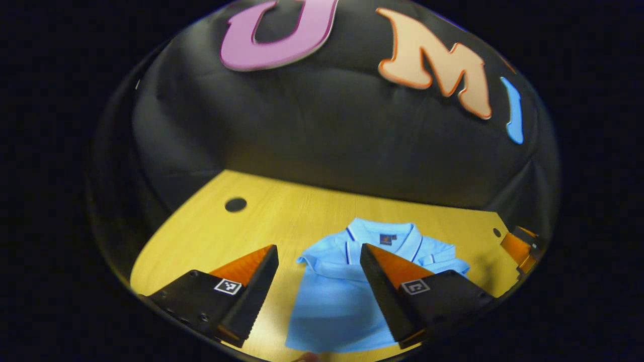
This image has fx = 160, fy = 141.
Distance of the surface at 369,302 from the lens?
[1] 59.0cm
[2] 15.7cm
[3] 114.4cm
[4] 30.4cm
2
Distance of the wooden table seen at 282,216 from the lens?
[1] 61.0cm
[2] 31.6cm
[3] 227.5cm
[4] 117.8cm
2
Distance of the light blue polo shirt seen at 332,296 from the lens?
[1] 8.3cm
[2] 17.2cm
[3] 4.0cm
2
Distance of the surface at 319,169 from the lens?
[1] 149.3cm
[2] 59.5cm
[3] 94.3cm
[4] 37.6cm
4
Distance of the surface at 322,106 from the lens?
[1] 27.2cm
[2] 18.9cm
1
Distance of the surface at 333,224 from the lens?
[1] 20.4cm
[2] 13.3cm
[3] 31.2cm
3
